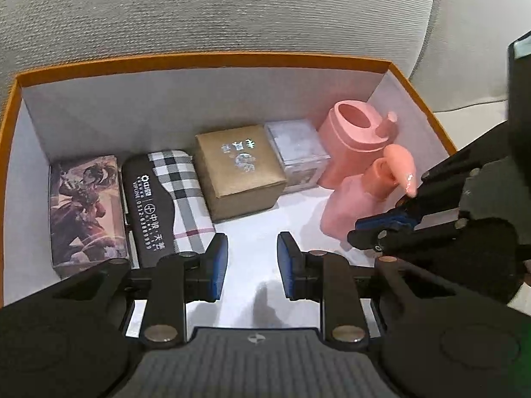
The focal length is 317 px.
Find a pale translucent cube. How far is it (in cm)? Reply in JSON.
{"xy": [297, 152], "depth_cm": 24.6}
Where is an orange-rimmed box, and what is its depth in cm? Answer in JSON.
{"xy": [207, 61], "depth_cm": 18.8}
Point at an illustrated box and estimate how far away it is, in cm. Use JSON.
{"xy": [85, 210], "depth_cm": 19.4}
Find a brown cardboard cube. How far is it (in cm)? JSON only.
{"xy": [239, 172], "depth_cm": 22.4}
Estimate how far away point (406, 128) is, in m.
0.234
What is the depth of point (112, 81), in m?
0.175
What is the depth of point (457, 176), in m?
0.149
